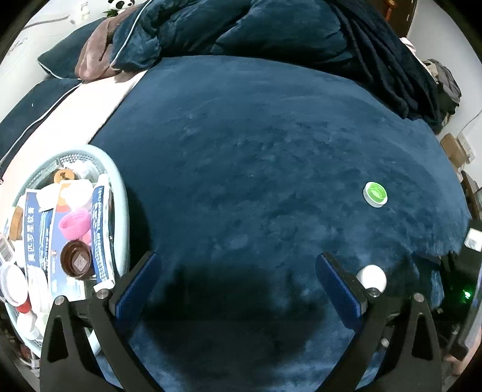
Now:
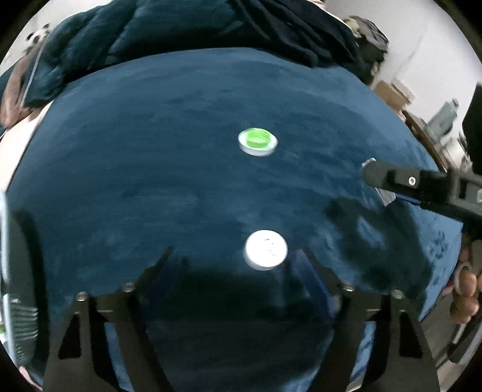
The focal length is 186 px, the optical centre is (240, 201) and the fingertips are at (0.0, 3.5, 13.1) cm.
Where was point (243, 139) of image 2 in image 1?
[367, 190]
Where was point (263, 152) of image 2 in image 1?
[379, 205]
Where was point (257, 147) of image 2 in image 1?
[375, 200]
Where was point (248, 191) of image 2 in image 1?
[365, 234]
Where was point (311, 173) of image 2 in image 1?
[400, 228]
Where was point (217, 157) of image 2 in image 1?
[347, 199]
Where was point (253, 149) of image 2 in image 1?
[373, 200]
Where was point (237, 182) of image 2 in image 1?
[360, 225]
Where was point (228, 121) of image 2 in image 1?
[351, 166]
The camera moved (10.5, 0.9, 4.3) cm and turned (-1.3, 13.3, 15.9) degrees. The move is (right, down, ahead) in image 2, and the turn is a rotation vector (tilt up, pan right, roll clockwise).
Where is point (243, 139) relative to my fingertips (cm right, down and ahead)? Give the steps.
In image 1: (367, 190)
Lens distortion: too large to triangulate
Depth by eye ≈ 20.0 cm
Right of the camera ≈ 0.4 cm
Down from the camera ≈ -6.9 cm
From the fingertips = (right, down, depth) - fingertips = (0.4, -6.9, 20.0) - (0.0, 3.5, 13.1) = (0.4, -10.4, 6.9) cm
Between the fingers? no
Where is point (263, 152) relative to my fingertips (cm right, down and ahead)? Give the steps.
In image 1: (379, 205)
Lens distortion: too large to triangulate
Depth by eye ≈ 19.9 cm
Right of the camera ≈ 2.5 cm
Down from the camera ≈ -5.4 cm
From the fingertips = (right, down, depth) - fingertips = (2.5, -5.4, 19.9) - (0.0, 3.5, 13.1) = (2.5, -8.9, 6.8) cm
Between the fingers? no
